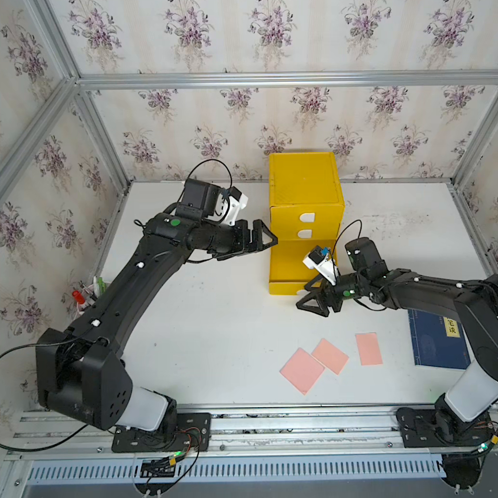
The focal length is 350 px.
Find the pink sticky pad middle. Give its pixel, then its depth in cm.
(333, 358), 86.3 cm
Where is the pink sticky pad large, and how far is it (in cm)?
(303, 370), 83.8 cm
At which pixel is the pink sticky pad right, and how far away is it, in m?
(369, 350), 0.868 m
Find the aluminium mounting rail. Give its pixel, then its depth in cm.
(239, 433), 75.8 cm
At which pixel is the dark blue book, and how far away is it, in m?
(433, 347), 0.860 m
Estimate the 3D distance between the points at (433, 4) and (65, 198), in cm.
107.4
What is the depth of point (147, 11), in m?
0.852
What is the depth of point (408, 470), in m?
0.712
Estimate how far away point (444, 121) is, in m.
1.105
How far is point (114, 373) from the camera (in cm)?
42.6
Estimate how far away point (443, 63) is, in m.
0.965
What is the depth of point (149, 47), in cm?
92.0
